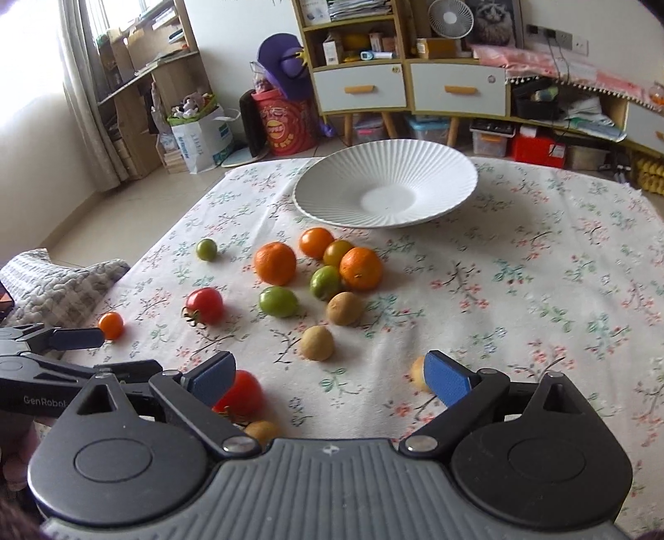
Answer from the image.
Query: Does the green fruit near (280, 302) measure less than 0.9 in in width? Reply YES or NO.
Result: NO
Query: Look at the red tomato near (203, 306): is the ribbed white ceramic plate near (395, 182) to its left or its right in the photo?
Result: right
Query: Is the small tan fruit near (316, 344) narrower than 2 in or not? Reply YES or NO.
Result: YES
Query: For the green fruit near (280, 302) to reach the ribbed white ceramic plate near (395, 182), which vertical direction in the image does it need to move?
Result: up
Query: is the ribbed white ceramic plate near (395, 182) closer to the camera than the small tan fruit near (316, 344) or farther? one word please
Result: farther
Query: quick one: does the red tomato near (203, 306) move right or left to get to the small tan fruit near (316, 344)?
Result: right
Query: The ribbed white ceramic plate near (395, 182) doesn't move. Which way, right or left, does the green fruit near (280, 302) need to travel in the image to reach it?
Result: right
